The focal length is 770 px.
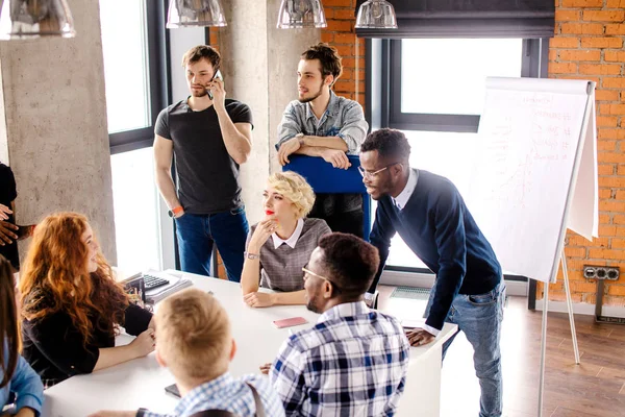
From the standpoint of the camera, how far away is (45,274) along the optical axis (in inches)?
106

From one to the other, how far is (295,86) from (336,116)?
1.28m

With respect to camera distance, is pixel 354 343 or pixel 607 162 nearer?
pixel 354 343

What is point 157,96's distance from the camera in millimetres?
5137

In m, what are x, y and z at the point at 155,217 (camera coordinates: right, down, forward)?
(-1.08, 0.06, 5.29)

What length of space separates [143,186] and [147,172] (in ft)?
0.31

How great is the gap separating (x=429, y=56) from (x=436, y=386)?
10.7 feet

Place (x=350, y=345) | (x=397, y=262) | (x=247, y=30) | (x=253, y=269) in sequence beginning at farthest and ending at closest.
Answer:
(x=397, y=262), (x=247, y=30), (x=253, y=269), (x=350, y=345)

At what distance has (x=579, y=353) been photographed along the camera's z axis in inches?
187

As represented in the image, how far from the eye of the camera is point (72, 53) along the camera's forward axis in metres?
3.75

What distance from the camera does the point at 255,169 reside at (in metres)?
5.29

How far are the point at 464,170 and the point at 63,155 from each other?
125 inches

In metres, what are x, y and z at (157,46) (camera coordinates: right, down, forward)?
(-1.03, -1.08, 5.13)

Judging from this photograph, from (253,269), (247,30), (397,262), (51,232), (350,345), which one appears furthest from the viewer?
(397,262)

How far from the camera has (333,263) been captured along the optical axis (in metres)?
2.23

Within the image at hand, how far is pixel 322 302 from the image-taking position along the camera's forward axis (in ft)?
7.34

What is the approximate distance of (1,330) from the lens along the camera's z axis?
2.17m

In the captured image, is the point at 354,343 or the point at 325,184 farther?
the point at 325,184

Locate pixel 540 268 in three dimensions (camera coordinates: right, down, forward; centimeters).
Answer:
(117, 31, 396)

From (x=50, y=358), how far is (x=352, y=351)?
1146 millimetres

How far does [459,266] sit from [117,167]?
8.60 feet

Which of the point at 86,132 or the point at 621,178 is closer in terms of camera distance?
the point at 86,132

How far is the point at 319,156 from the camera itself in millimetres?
4012
